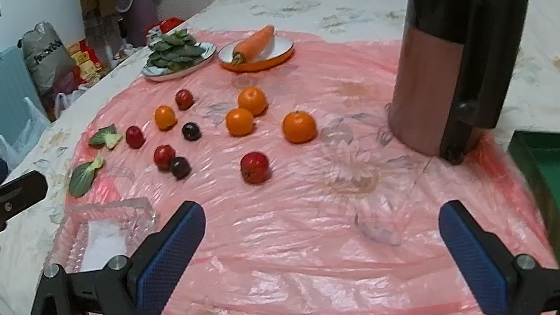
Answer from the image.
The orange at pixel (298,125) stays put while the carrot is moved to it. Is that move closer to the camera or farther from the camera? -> Closer
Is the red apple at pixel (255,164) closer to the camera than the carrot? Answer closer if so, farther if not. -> Closer
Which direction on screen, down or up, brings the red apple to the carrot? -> Up
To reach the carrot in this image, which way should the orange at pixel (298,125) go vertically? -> Up
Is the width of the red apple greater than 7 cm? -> No
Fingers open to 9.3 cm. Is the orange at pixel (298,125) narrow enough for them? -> Yes
